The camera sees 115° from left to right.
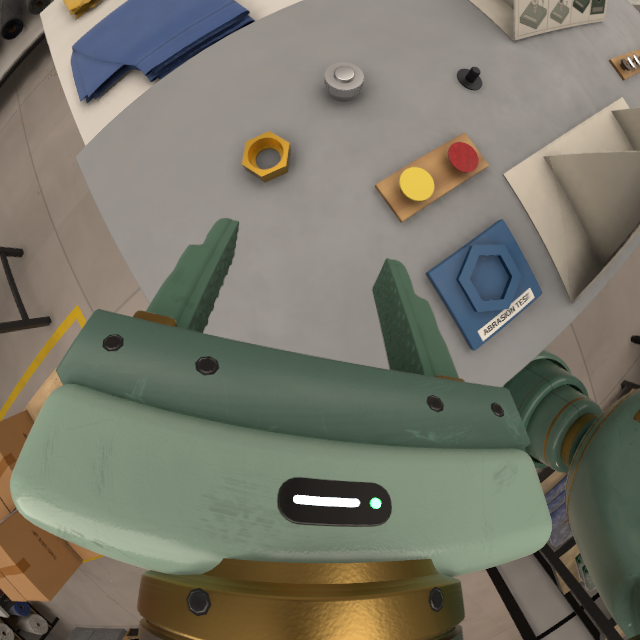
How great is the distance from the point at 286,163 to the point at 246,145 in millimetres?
51

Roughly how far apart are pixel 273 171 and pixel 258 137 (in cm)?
4.6

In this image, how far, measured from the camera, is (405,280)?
13.6 centimetres

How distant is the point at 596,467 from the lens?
0.29 meters

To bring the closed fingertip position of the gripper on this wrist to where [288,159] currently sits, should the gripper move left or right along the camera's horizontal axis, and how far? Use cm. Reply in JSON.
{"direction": "left", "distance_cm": 2.9}

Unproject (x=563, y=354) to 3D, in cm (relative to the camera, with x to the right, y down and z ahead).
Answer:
(115.3, 16.3, 119.2)

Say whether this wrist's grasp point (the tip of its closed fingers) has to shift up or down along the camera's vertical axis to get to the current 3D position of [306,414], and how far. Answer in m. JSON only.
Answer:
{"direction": "down", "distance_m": 0.048}

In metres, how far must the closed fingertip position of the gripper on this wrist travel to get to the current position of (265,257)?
0.20

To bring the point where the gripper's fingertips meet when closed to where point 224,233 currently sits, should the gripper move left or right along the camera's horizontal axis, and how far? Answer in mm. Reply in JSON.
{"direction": "left", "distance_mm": 35}

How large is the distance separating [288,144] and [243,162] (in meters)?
0.05

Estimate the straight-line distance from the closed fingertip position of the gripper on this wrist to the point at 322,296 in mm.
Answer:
188

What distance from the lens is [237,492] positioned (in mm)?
42

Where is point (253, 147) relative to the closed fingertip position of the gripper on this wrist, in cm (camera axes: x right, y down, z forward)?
(-6.9, -16.0, 16.1)

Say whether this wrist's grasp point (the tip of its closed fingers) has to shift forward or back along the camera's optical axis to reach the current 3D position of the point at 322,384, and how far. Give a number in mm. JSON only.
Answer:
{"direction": "back", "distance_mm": 86}

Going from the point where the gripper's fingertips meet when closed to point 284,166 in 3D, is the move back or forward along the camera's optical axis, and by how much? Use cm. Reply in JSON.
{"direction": "forward", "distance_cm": 15.6}

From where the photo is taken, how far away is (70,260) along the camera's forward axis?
1184mm

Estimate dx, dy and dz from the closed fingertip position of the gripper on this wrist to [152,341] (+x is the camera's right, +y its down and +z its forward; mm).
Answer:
(-29, 35, -91)

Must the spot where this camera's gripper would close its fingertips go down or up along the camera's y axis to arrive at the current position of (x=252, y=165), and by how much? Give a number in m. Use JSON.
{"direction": "up", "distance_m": 0.142}

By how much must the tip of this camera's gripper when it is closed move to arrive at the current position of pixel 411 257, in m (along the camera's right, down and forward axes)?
(0.105, -0.037, 0.182)

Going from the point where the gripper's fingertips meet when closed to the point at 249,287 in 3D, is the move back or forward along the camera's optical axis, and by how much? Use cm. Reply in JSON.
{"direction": "forward", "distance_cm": 18.8}
